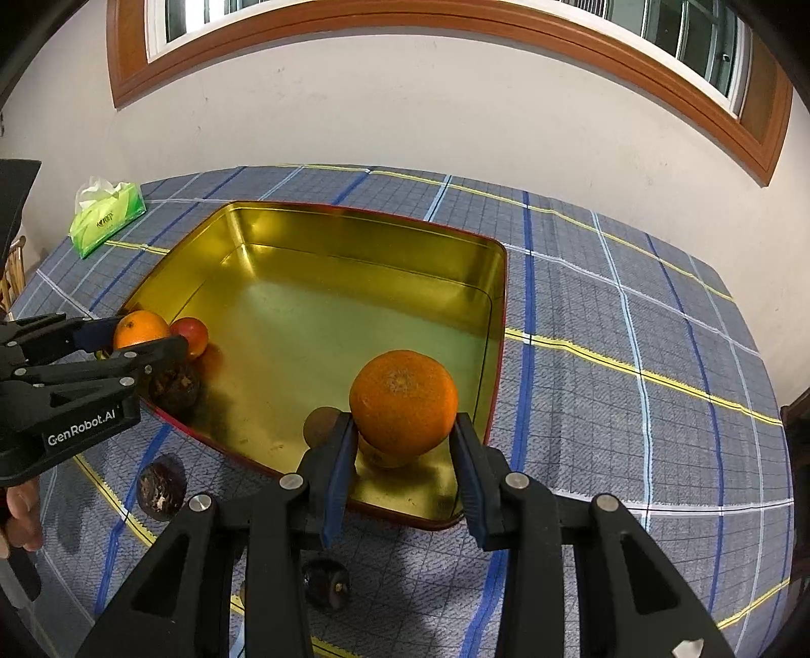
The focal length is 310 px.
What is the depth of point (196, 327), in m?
0.172
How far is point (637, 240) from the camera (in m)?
0.328
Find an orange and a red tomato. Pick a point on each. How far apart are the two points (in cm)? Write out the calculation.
Orange: pixel (403, 396), depth ≈ 10.3 cm
Red tomato: pixel (192, 330), depth ≈ 16.8 cm
Gap across the image ≈ 13.9 cm
Depth gap = 16.8 − 10.3 = 6.5 cm
Total distance = √(gap across the image² + depth gap²) = √(13.9² + 6.5²) = 15.3 cm
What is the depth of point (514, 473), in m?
0.079
